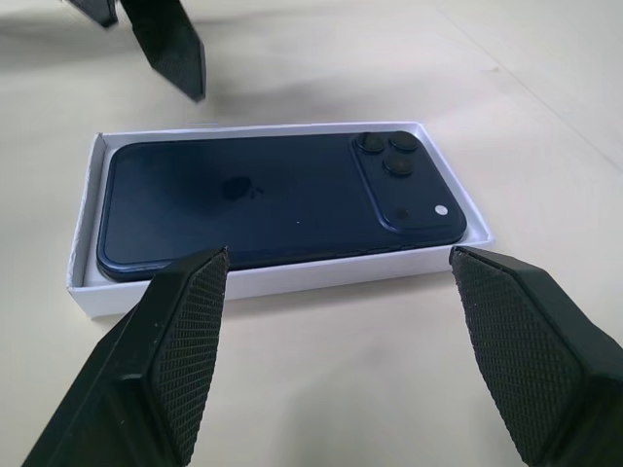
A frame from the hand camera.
Depth comparison of the surface at column 369, row 254 and the surface at column 162, row 345: the farther is the surface at column 369, row 254.
From where the picture was taken, the open white box at column 86, row 255 is about 149 mm away.
The segment joining the surface at column 167, row 317 and the open white box at column 86, row 255 has a length of 104 mm.
As far as I can tell, the surface at column 167, row 317 is 66 mm from the camera.
In camera coordinates, the surface at column 92, row 327 has a depth of 141 mm.
